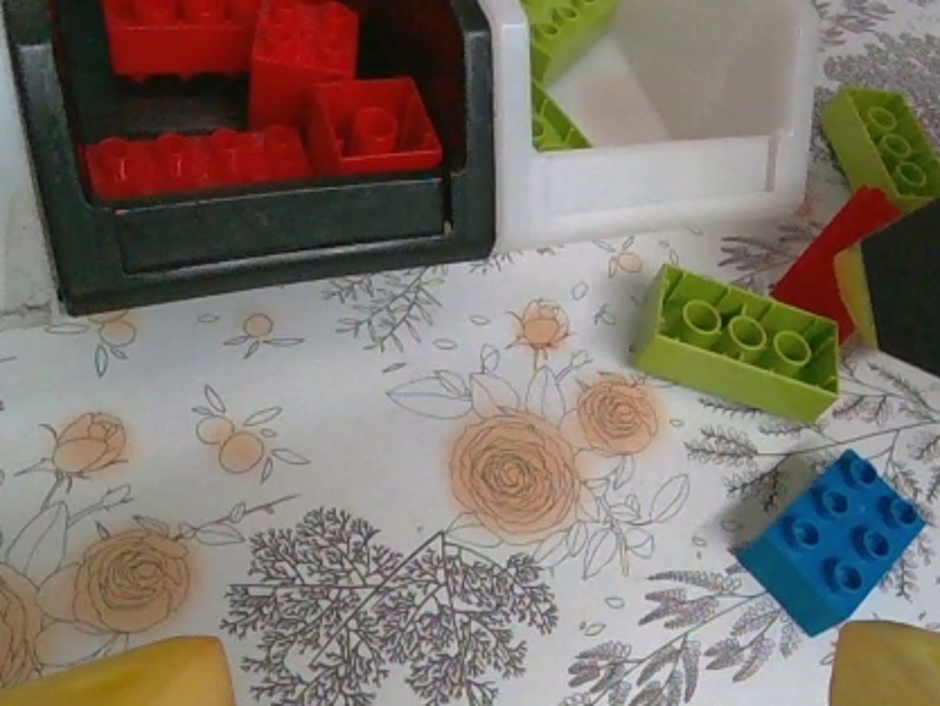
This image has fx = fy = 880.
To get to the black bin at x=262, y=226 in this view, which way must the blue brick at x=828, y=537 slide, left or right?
Left.
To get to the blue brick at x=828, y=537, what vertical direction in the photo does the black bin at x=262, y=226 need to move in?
Down.
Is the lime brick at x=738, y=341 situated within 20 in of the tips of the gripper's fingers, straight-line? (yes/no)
Yes.
